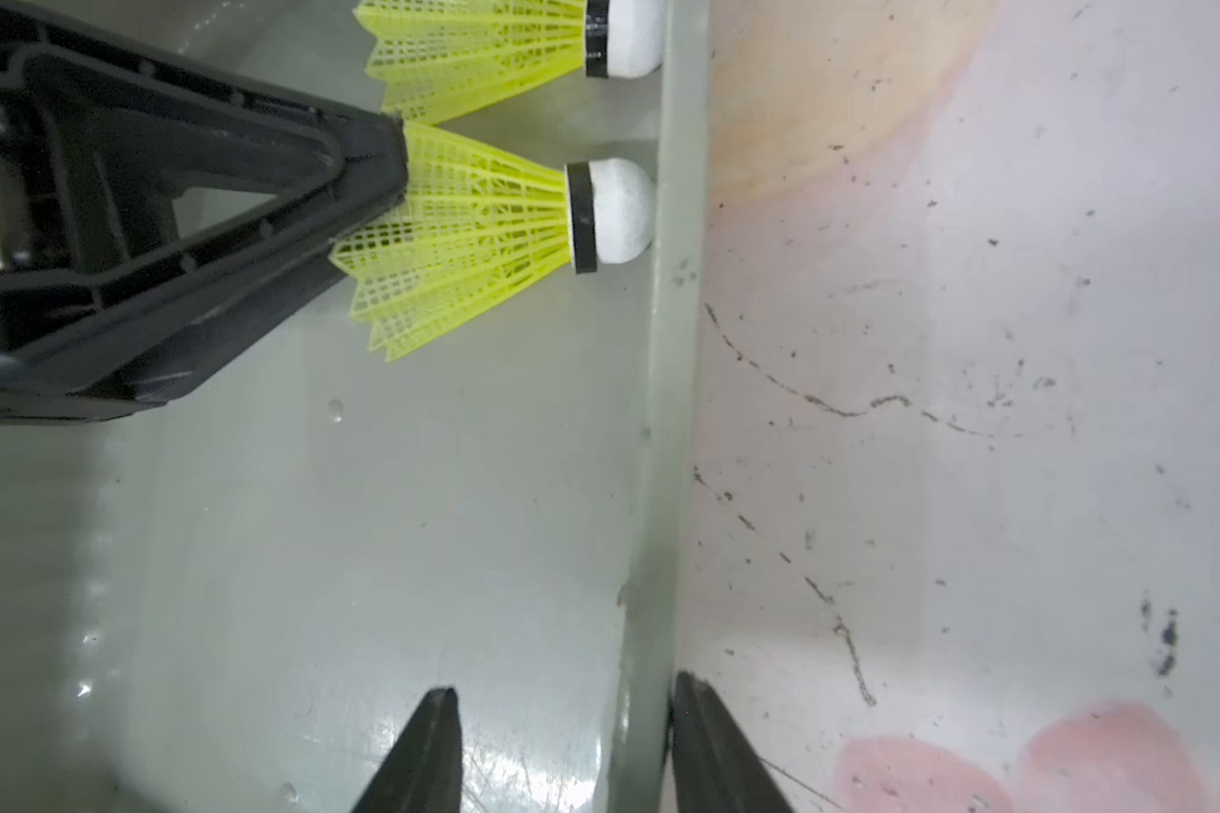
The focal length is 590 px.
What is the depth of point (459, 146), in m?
0.140
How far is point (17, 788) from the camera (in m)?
0.210
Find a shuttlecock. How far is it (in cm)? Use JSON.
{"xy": [494, 219], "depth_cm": 14.5}
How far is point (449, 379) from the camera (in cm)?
18.6
